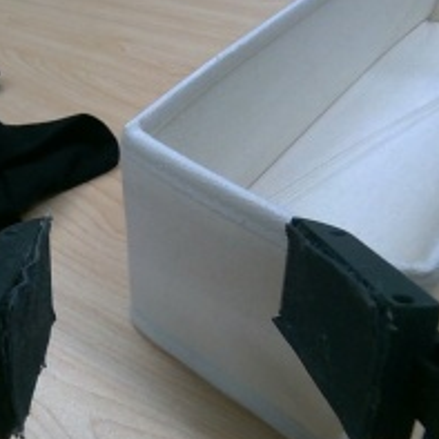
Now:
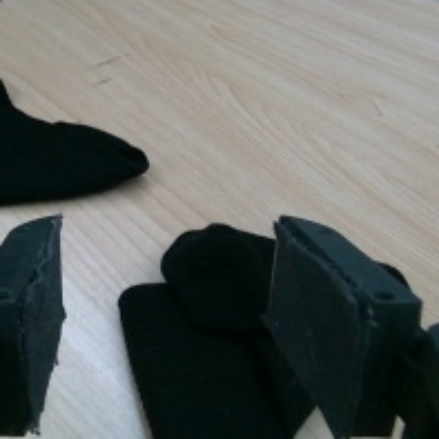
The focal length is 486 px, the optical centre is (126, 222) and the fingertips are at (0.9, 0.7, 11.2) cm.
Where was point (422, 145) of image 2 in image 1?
[149, 63]
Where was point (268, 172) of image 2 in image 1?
[39, 97]
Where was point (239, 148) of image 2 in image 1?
[20, 87]
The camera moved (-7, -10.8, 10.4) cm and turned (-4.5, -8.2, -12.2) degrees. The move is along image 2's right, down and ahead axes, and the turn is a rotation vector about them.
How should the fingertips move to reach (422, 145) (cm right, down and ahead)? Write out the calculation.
In image 1: (149, 63)
Lens distortion: small
Without the rotation = (149, 63) rotated by (4.5, 8.2, 12.2) degrees = (260, 32)
Parallax in x = 260 − 422 = -162 px
Pixels from centre = 260 − 126 = 134 px
Depth = (focal length × move right − pixels from centre × move ahead) ÷ parallax = (486 × (-7) − 134 × 10.4) ÷ (-162) = (-3402 − 1393.6) ÷ (-162) = -4795.6 ÷ (-162) = 29.6 cm
Right of the camera ≈ 18.2 cm
Down from the camera ≈ -4.7 cm
Offset = (right, down, depth) − fingertips = (18.2, -4.7, 29.6) − (0.9, 0.7, 11.2) = (17.3, -5.4, 18.4) cm
Is that point where the fingertips would close? no
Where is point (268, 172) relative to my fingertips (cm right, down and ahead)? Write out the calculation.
In image 1: (39, 97)
Lens distortion: small
Without the rotation = (39, 97) rotated by (4.5, 8.2, 12.2) degrees = (140, 49)
Parallax in x = 140 − 268 = -128 px
Pixels from centre = 140 − 126 = 14 px
Depth = (focal length × move right − pixels from centre × move ahead) ÷ parallax = (486 × (-7) − 14 × 10.4) ÷ (-128) = (-3402 − 145.6) ÷ (-128) = -3547.6 ÷ (-128) = 27.7 cm
Right of the camera = (x − centre x) × depth ÷ focal length = (268 − 126) × 27.7 ÷ 486 = 8.1 cm
Down from the camera = (y − centre y) × depth ÷ focal length = (172 − 222) × 27.7 ÷ 486 = -2.8 cm
Offset = (right, down, depth) − fingertips = (8.1, -2.8, 27.7) − (0.9, 0.7, 11.2) = (7.2, -3.5, 16.5) cm
Is that point where the fingertips would close? no
